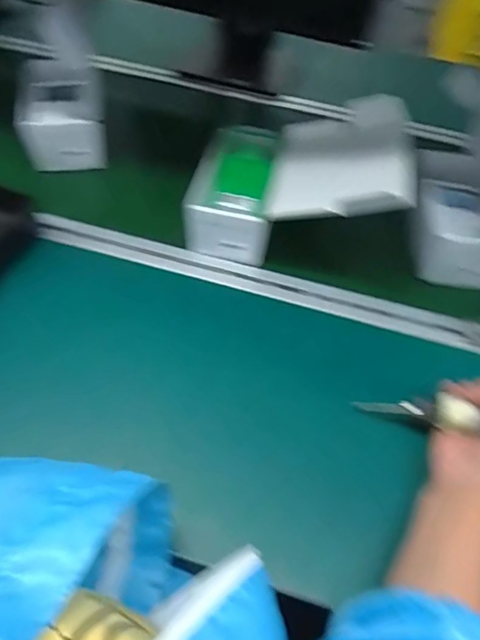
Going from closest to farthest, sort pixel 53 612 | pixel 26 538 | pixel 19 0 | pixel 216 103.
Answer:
pixel 53 612 < pixel 26 538 < pixel 216 103 < pixel 19 0

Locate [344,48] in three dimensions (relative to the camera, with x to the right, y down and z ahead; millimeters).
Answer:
(171, -446, 752)

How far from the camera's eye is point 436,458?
42.0 centimetres

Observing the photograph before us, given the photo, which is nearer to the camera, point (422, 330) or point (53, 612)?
point (53, 612)

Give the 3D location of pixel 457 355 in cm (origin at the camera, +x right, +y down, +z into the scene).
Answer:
(23.5, 3.8, 49.3)

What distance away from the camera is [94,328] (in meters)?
0.549

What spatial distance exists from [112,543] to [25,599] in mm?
141

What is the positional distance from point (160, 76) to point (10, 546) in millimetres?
769

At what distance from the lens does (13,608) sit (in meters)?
0.224

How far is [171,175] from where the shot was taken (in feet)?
2.859

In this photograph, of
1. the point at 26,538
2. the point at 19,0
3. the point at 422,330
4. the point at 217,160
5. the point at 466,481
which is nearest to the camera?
the point at 26,538

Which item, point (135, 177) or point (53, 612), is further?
point (135, 177)

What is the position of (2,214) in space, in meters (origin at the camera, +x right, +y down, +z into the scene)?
(-0.324, -0.144, 0.624)

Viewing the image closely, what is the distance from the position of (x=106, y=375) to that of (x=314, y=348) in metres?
0.248

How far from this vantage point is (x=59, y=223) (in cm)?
60.2

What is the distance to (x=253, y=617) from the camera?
25.4cm

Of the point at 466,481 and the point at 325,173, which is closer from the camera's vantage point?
the point at 466,481

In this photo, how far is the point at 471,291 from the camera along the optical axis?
1.859 ft

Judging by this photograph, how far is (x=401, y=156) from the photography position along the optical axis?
1.709 ft

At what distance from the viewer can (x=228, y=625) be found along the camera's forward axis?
9.61 inches

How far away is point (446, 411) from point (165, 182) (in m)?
0.661

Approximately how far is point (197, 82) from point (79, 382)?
559mm

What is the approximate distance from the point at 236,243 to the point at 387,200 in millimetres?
181
